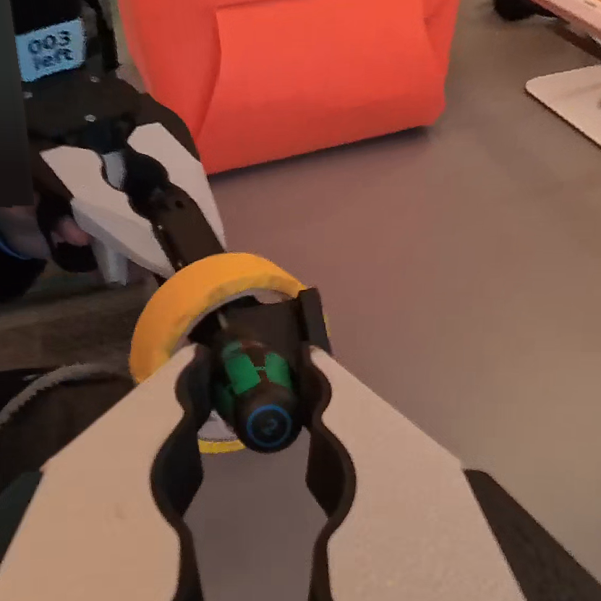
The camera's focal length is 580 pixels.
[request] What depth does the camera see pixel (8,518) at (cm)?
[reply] It's roughly 8cm from the lens.
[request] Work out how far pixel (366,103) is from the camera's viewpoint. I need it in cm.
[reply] The camera is 62cm from pixel (366,103).
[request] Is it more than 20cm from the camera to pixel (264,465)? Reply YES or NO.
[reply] YES
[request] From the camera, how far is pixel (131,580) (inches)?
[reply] Maybe 3in.
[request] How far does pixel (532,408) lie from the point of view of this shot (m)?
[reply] Maybe 0.38m.
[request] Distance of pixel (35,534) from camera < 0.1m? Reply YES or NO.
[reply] YES
